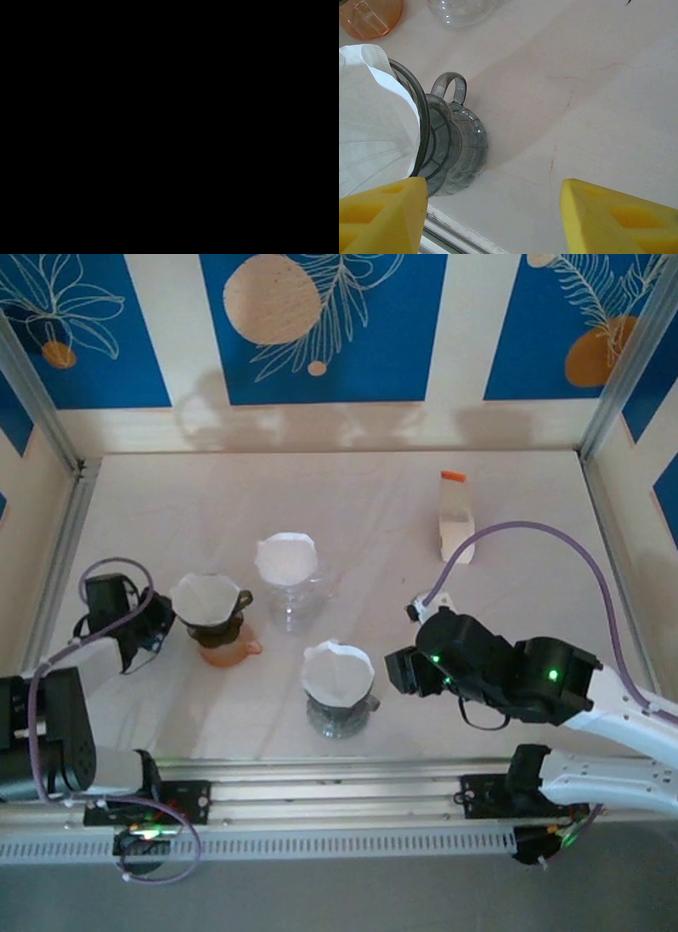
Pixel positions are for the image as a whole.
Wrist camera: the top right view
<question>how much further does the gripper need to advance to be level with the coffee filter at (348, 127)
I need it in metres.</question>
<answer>Approximately 0.092 m.</answer>
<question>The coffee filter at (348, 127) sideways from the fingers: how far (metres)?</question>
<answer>0.111 m left.</answer>
